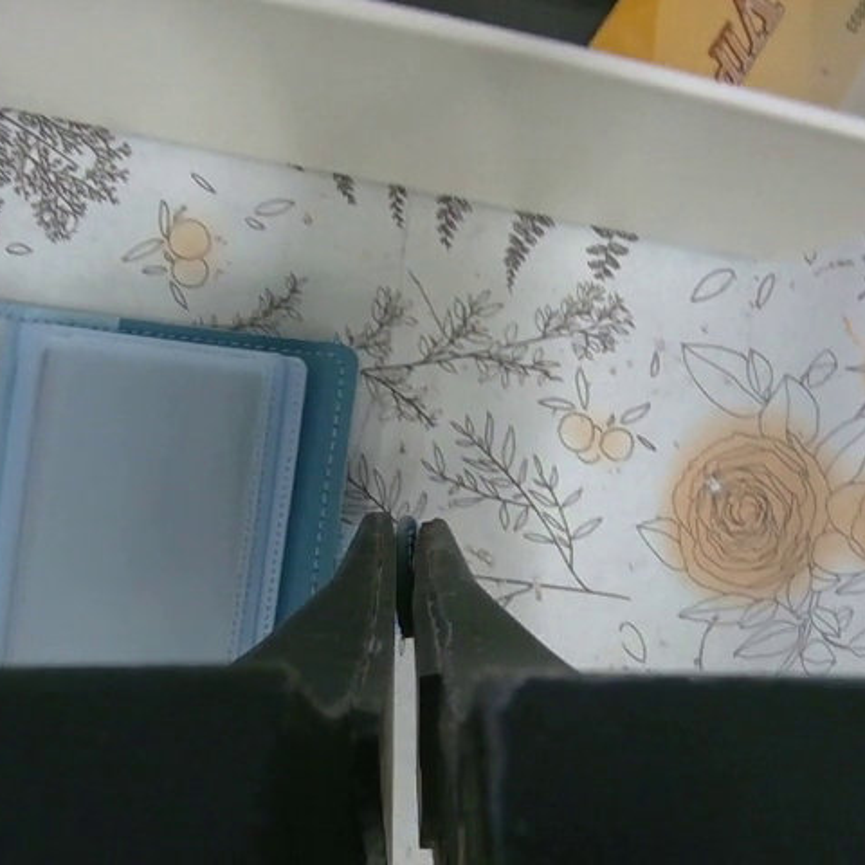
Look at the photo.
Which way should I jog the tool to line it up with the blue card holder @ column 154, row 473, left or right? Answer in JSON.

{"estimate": "left"}

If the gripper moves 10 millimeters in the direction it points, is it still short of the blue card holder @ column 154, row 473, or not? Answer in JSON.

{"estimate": true}

